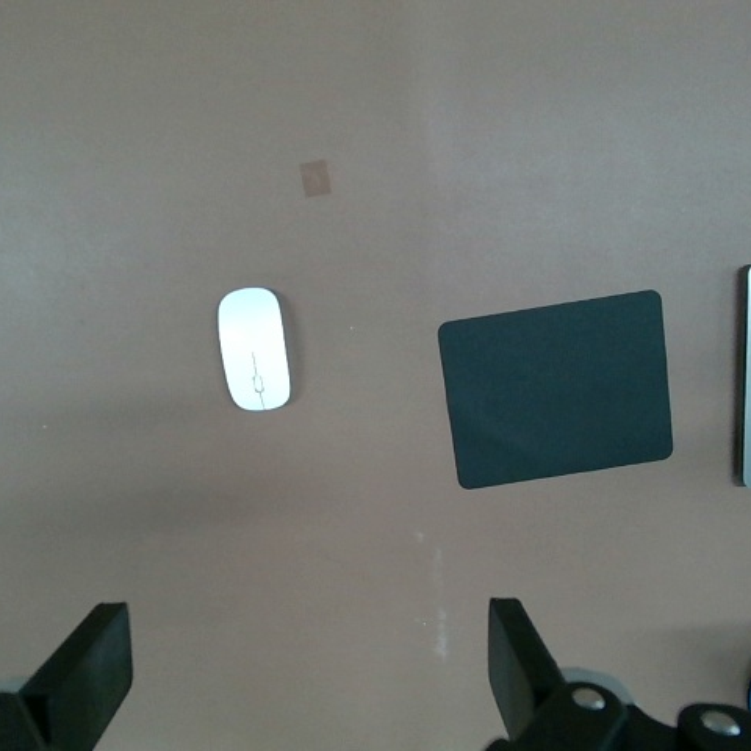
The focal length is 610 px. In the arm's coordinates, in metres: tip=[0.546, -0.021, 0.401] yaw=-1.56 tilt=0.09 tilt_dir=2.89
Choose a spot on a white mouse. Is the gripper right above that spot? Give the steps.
White mouse: pixel (249, 321)
Spot straight below the gripper: (349, 373)
Gap right in the picture ≈ -0.090 m
Gap up in the picture ≈ 0.051 m
Picture right, in the arm's axes = (cos(yaw), sin(yaw)) = (cos(-1.56), sin(-1.56)) = (0.011, -1.000)
Picture up, in the arm's axes = (-sin(yaw), cos(yaw)) = (1.000, 0.011)
Move = gap right × picture right + gap up × picture up = -0.090 × (0.011, -1.000) + 0.051 × (1.000, 0.011) = (0.050, 0.091) m
Goal = tip + move = (0.546, -0.021) + (0.050, 0.091) = (0.596, 0.070) m
Distance to move = √(0.050² + 0.091²) = 0.104 m
Lined up (within 0.02 m)? 0.104 ≥ 0.02, so no
